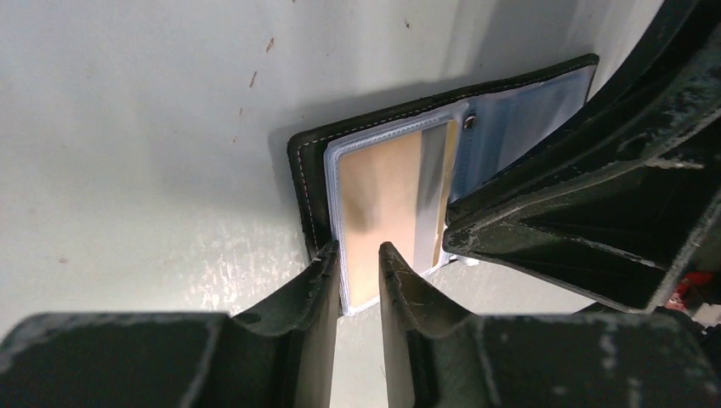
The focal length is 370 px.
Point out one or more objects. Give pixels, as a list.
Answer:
- clear pocket [333,204]

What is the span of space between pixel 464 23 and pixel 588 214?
0.277 ft

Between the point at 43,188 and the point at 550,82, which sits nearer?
the point at 43,188

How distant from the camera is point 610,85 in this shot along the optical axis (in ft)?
0.468

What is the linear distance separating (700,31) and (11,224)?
0.215 m

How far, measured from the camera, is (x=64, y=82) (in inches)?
3.45

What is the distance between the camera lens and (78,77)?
3.48 inches

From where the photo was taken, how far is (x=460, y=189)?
0.573ft

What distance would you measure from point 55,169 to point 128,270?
41mm

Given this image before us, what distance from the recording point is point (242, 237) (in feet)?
0.448

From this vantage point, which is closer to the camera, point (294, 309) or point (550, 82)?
point (294, 309)

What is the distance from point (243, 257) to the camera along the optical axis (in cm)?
14.2

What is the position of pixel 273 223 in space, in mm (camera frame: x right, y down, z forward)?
(-34, 7, 140)

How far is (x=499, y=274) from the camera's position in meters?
0.257

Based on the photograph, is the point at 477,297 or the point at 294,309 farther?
the point at 477,297

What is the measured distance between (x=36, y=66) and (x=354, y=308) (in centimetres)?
14.6

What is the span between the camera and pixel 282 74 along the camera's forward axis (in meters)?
0.112

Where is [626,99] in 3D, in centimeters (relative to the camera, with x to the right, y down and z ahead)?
(9.6, -3.8, 13.2)
